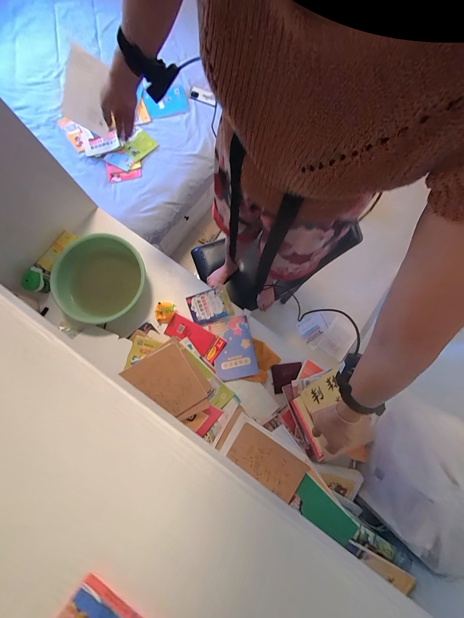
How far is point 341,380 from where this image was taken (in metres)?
0.439

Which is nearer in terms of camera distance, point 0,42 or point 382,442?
point 382,442

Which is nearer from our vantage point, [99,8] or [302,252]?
[302,252]

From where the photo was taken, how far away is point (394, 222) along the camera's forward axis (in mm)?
1357

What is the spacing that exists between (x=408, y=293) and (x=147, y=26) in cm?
58.8

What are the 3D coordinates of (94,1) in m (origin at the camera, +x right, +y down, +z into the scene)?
(-0.757, -1.691, 1.327)

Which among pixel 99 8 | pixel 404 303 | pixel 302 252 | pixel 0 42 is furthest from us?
pixel 99 8

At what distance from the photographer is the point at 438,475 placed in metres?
0.594

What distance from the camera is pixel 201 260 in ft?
4.060

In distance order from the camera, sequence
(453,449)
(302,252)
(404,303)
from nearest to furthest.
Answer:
(404,303) → (302,252) → (453,449)

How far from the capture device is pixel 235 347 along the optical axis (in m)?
0.803

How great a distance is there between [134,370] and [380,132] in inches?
25.45

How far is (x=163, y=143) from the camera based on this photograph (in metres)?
1.244

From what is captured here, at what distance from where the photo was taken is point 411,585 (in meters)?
0.580

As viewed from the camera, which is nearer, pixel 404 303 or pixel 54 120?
pixel 404 303

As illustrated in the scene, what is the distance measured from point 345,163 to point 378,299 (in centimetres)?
158.5

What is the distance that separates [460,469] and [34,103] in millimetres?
2095

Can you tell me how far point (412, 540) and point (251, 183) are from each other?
0.903 meters

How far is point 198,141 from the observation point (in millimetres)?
1263

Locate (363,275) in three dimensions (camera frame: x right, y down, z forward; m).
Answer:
(0.813, -0.204, 1.493)

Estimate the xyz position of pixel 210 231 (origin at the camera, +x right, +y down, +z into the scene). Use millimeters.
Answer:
(-145, -510, 1600)

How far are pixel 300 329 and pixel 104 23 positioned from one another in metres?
2.082

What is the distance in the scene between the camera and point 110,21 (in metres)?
1.346
